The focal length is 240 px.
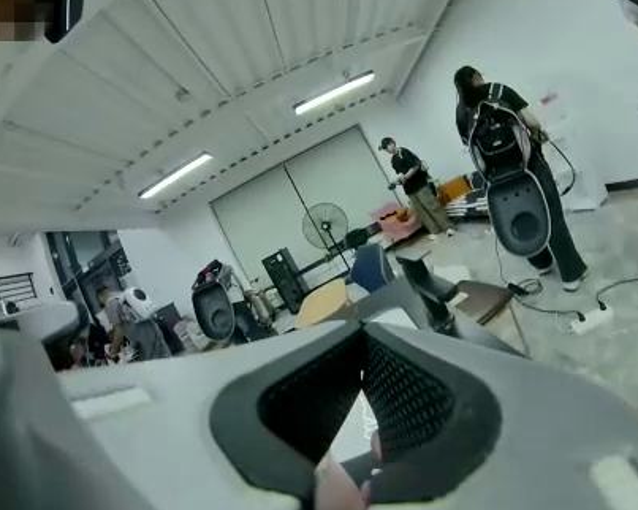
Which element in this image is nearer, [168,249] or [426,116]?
[426,116]

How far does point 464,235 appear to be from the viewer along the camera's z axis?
2.86 metres

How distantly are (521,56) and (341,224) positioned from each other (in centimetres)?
354.9

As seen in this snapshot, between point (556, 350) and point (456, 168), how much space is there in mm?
3645

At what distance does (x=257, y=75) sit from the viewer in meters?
2.19

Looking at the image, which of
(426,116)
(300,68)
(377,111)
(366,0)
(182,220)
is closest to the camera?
(366,0)

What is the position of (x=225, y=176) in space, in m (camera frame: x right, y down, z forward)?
(-1.855, -1.453, 4.455)

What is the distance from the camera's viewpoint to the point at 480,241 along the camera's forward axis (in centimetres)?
240.2

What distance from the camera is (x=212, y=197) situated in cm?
454.4

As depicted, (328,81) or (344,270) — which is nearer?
(328,81)

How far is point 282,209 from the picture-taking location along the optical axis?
4528 millimetres

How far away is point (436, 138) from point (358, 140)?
1496 millimetres

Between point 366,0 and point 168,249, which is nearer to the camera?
point 366,0

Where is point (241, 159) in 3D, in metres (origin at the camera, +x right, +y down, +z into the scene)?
(-1.515, -1.746, 4.279)

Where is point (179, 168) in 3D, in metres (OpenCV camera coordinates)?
(-1.827, -1.022, 2.820)

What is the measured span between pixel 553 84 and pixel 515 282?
69.10 inches

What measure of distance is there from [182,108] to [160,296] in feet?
13.50

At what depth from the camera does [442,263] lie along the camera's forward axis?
2.54m

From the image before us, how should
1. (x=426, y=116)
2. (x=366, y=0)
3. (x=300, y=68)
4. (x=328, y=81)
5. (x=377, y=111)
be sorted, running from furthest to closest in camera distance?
(x=377, y=111) → (x=426, y=116) → (x=328, y=81) → (x=300, y=68) → (x=366, y=0)

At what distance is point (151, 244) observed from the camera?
4765mm

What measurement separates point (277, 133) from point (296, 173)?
816mm

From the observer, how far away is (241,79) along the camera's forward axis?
2162 millimetres

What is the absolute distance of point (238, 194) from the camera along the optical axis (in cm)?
451.9
